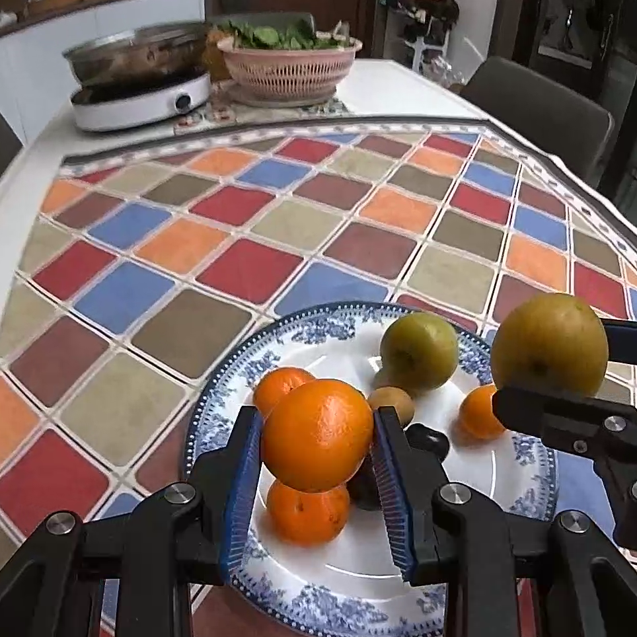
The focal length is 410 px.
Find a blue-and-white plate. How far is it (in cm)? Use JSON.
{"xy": [345, 592], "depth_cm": 16.4}
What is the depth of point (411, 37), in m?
1.691
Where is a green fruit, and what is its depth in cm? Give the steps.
Position in the image: (418, 347)
Edges: (413, 312), (425, 390)
Size in the image = √((425 - 413)² + (390 - 312)²) = 79 px
Actual size ≈ 4.7 cm
Distance from the camera = focal length · actual size / size in the image = 410 · 4.7 / 79 = 24.4 cm
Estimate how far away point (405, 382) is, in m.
0.239
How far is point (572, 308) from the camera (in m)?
0.124
